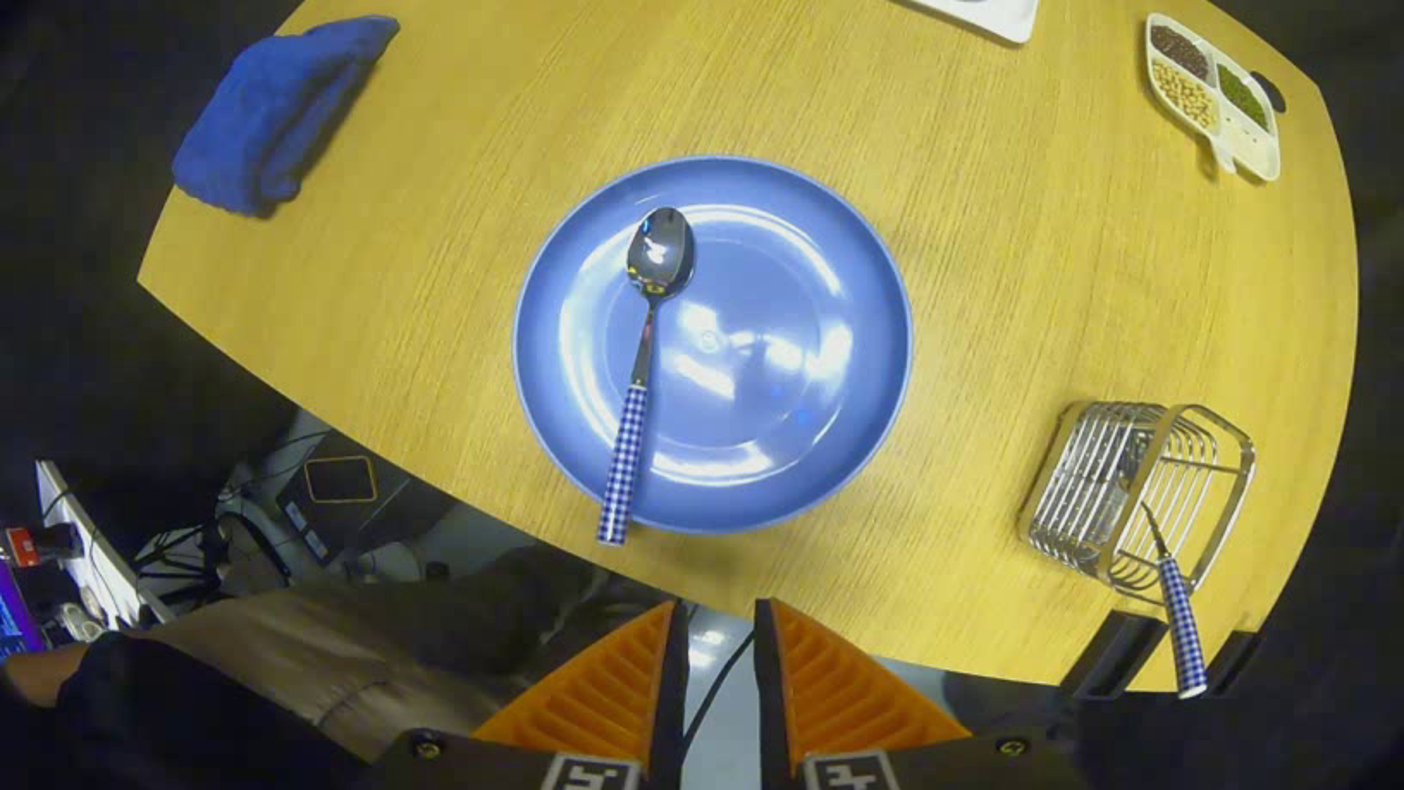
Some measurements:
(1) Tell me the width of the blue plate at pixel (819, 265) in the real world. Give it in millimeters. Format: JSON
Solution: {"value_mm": 204}
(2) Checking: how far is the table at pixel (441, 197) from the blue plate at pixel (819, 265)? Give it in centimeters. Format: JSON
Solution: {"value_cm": 24.6}
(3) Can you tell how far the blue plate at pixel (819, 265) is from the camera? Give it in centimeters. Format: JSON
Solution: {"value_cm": 29.3}
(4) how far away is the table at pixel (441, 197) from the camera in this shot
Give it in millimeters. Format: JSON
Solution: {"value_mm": 313}
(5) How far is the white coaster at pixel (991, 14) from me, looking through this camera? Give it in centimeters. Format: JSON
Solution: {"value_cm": 29.1}
